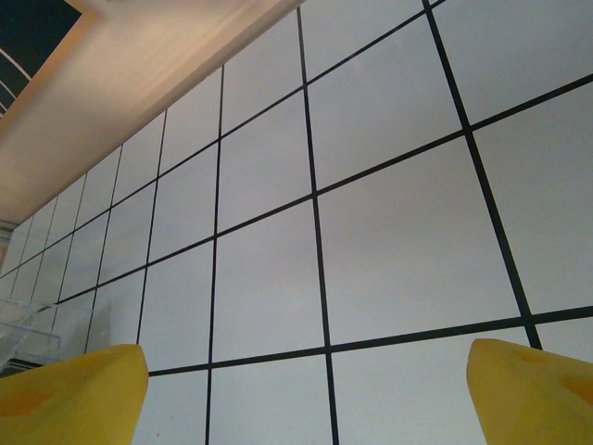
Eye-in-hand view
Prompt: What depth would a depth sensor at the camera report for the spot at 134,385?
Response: About 8.9 centimetres.

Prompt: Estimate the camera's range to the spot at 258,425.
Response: About 21.7 centimetres.

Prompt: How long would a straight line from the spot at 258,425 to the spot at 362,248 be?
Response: About 12.2 centimetres.

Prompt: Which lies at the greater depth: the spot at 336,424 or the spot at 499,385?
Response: The spot at 336,424.

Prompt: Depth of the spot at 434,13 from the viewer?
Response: About 23.2 centimetres.

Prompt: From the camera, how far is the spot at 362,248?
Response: About 21.1 centimetres.

